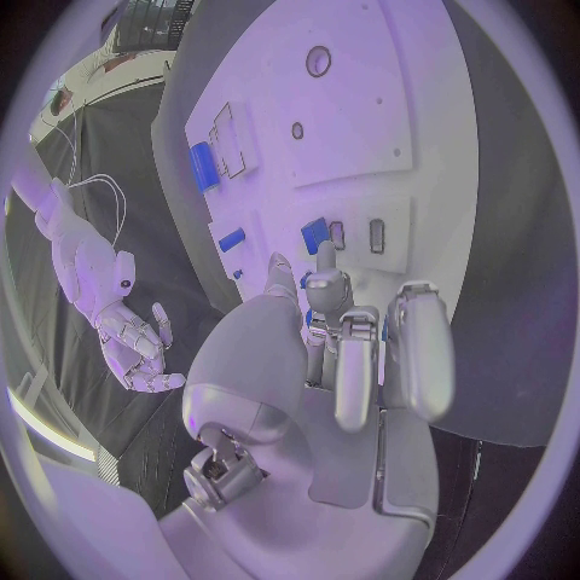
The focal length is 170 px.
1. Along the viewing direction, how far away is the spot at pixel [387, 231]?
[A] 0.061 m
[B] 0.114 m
B
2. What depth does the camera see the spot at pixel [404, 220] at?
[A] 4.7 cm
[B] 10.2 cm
B
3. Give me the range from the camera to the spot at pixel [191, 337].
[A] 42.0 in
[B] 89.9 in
A
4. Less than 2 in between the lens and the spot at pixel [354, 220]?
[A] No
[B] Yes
A
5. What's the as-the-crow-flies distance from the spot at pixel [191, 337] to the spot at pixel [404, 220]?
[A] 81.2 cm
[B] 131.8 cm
B
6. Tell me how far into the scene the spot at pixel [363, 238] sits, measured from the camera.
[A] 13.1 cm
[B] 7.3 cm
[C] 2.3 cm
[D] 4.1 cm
A
